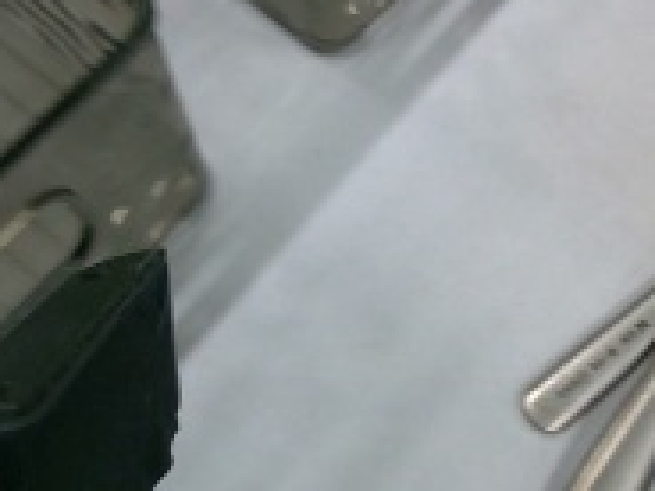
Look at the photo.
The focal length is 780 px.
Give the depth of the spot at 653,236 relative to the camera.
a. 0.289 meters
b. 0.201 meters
b
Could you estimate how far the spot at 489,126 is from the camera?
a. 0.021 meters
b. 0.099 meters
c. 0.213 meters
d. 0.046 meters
c
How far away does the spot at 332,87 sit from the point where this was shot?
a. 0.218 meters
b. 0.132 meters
a
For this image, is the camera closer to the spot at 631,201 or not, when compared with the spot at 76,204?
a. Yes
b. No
b
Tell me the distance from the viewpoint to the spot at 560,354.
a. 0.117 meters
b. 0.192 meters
b
